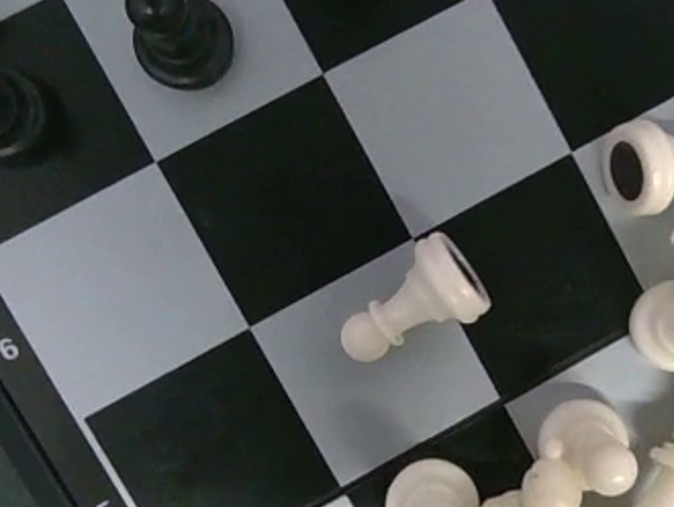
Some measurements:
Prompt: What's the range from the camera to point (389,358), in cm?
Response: 13.7

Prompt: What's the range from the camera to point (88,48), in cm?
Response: 14.2

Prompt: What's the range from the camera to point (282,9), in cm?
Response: 14.0

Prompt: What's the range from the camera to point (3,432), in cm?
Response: 14.2

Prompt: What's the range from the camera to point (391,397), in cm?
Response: 13.7

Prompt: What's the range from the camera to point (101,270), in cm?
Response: 14.1

